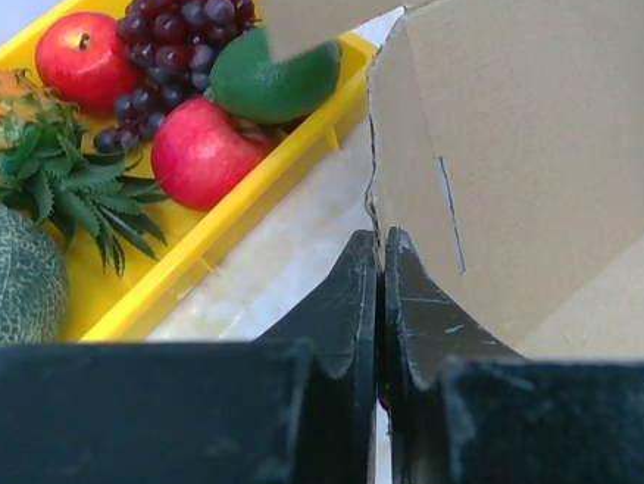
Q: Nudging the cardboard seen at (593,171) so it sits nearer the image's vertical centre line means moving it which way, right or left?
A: left
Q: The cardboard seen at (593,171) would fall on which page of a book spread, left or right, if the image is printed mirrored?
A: left
